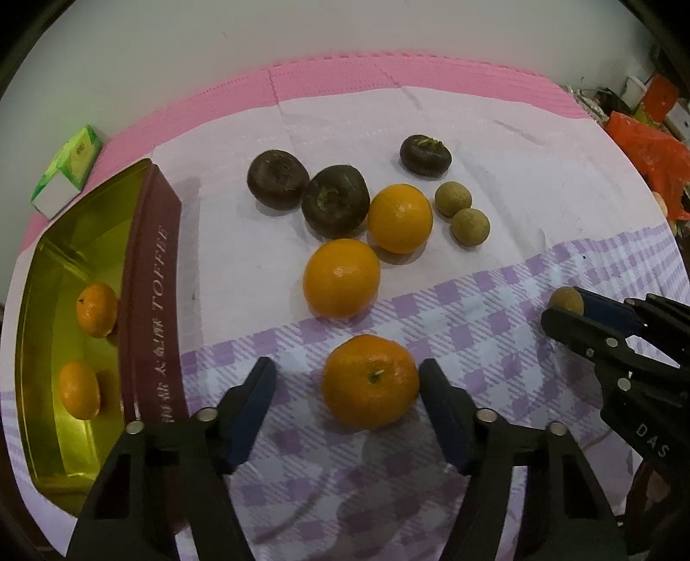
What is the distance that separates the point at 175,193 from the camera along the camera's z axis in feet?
0.594

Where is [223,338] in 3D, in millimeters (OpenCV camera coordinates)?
(-67, 25, 133)

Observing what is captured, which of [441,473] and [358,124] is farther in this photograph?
[358,124]

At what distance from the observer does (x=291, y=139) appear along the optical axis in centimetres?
19.9

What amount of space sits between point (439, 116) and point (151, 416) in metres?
0.324

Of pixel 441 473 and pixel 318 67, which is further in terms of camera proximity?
pixel 318 67

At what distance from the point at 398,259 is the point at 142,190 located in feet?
0.541

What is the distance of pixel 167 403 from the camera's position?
102 mm

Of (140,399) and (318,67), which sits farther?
(318,67)

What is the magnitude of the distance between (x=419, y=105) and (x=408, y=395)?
0.899 ft

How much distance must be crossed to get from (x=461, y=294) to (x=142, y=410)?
172 mm

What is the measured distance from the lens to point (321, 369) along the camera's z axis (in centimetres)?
12.7

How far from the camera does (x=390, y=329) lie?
0.442 ft

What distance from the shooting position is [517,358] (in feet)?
0.414

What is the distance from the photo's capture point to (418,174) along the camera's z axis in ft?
0.585

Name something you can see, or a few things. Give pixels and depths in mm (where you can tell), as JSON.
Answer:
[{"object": "gold toffee tin", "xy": [47, 345]}, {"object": "pink mat", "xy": [345, 77], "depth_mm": 253}, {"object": "tangerine", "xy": [370, 380], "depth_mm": 95}]

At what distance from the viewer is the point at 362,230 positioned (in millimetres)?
158

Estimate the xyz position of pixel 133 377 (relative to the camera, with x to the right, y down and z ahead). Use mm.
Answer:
(-92, 37, 84)
